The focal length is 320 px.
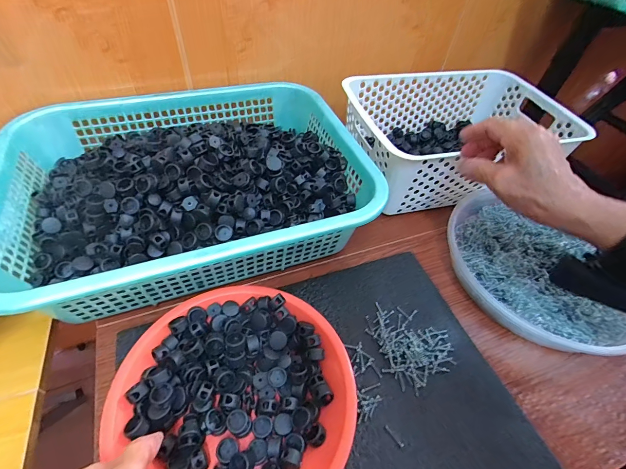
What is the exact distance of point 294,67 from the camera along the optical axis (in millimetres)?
506

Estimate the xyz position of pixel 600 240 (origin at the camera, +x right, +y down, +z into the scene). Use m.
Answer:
(0.231, 0.004, 0.260)

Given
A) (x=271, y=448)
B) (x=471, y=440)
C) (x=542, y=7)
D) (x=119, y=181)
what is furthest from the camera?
(x=542, y=7)

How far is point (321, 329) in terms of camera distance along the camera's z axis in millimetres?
309

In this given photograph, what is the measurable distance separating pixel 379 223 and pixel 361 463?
0.917 ft

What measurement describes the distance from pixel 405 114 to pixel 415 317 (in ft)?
1.17

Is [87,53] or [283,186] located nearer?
[283,186]

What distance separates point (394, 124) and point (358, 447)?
47.2 centimetres

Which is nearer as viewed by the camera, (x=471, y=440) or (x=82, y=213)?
(x=471, y=440)

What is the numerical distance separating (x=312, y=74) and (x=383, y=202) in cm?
29.8

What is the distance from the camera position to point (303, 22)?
461 millimetres

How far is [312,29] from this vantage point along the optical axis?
473 millimetres

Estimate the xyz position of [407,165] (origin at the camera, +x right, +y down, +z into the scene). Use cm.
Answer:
(11.0, -8.1, 37.8)

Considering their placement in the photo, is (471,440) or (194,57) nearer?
(471,440)

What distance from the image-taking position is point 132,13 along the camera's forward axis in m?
0.38

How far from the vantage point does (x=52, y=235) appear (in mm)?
330

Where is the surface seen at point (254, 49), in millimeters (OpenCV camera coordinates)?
(-84, -263, 463)

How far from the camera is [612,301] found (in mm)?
282

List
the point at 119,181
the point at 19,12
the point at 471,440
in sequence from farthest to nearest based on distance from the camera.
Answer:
the point at 19,12 → the point at 119,181 → the point at 471,440

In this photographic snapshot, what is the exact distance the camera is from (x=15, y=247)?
31.2 cm

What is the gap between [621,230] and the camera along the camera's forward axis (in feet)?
0.81

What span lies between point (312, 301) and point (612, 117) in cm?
61.9

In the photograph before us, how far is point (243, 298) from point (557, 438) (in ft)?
1.04
